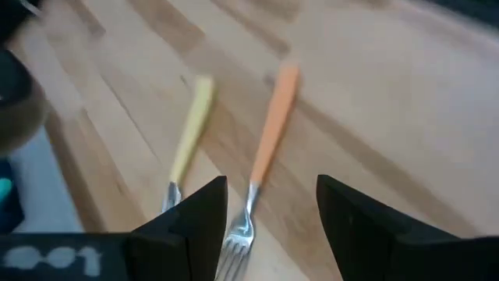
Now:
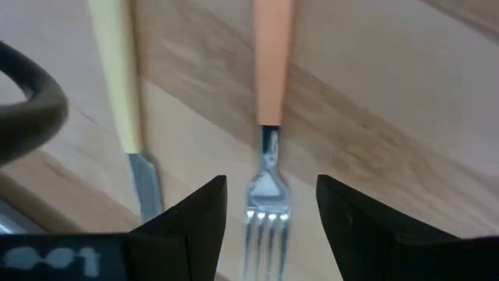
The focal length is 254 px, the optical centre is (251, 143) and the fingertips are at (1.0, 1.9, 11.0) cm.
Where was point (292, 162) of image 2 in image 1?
[261, 211]
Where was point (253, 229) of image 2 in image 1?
[225, 252]
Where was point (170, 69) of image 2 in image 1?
[215, 145]
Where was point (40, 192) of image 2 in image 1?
[98, 199]
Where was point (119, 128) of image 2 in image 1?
[174, 167]
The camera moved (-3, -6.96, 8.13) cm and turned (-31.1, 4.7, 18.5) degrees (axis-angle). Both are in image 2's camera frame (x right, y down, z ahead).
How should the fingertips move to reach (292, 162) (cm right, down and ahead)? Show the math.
Same point in image 1: (261, 211)
Lens distortion: small
Without the rotation = (261, 211) rotated by (31.1, -4.7, -18.5) degrees = (238, 69)
Shift in y = 69 − 162 = -93 px
Pixels from centre = 69 − 143 = -74 px
Depth = (focal length × move down − pixels from centre × move ahead) / shift = (254 × (-6.96) − (-74) × 8.13) / (-93) = (-1767.84 − (-601.62)) / (-93) = -1166.22 / (-93) = 12.5 cm
Right of the camera = (x − centre x) × depth / focal length = (292 − 251) × 12.5 / 254 = 2.0 cm
Down from the camera = (y − centre y) × depth / focal length = (162 − 143) × 12.5 / 254 = 0.9 cm
Offset = (right, down, depth) − fingertips = (2.0, 0.9, 12.5) − (1.0, 1.9, 11.0) = (1.0, -1.0, 1.5) cm
Between the fingers? no
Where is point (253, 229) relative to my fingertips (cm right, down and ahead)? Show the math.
Same point in image 1: (225, 252)
Lens distortion: small
Without the rotation = (225, 252) rotated by (31.1, -4.7, -18.5) degrees = (218, 116)
Shift in y = 116 − 229 = -113 px
Pixels from centre = 116 − 143 = -27 px
Depth = (focal length × move down − pixels from centre × move ahead) / shift = (254 × (-6.96) − (-27) × 8.13) / (-113) = (-1767.84 − (-219.51)) / (-113) = -1548.33 / (-113) = 13.7 cm
Right of the camera = (x − centre x) × depth / focal length = (253 − 251) × 13.7 / 254 = 0.1 cm
Down from the camera = (y − centre y) × depth / focal length = (229 − 143) × 13.7 / 254 = 4.6 cm
Offset = (right, down, depth) − fingertips = (0.1, 4.6, 13.7) − (1.0, 1.9, 11.0) = (-0.9, 2.7, 2.7) cm
Between the fingers? no
